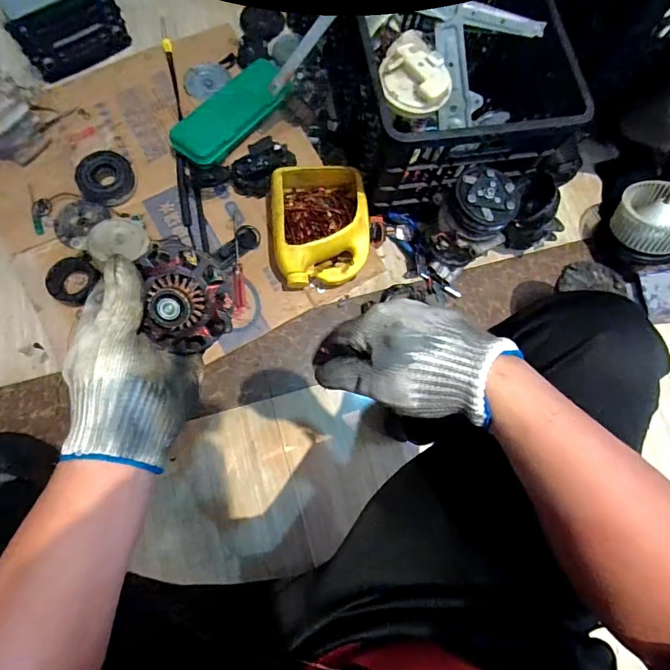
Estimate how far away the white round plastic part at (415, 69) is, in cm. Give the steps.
Edge pixels: (388, 48), (440, 108)
Actual size ≈ 12.8 cm
Size in pixels = √((440 − 388)² + (108 − 48)²) = 79 px
Focal length ≈ 420 px
Distance from the camera = focal length × actual size / size in pixels = 420 × 12.8 / 79 = 68.1 cm
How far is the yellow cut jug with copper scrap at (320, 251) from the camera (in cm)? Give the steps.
Edge pixels: (320, 166), (320, 287)
Actual size ≈ 23.4 cm
Size in pixels = 287 − 166 = 121 px
Distance from the camera = focal length × actual size / size in pixels = 420 × 23.4 / 121 = 81.2 cm
